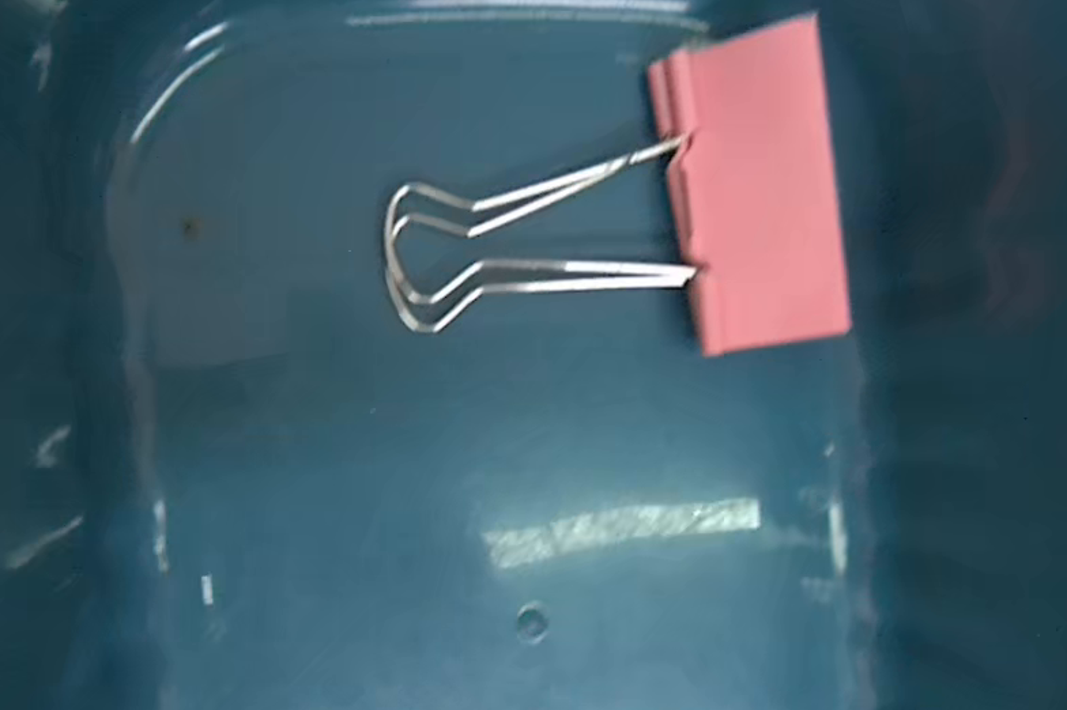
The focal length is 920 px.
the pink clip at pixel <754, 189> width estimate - 3 cm.
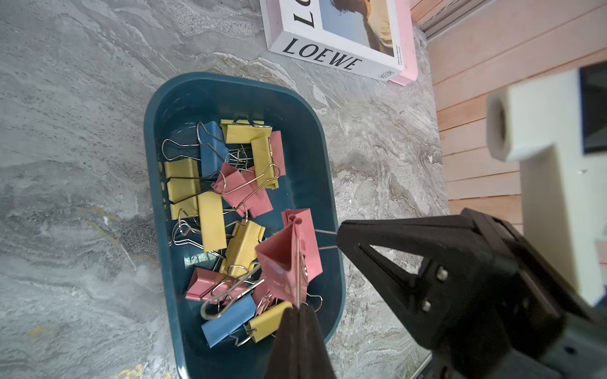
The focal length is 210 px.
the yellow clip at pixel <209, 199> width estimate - 2 cm.
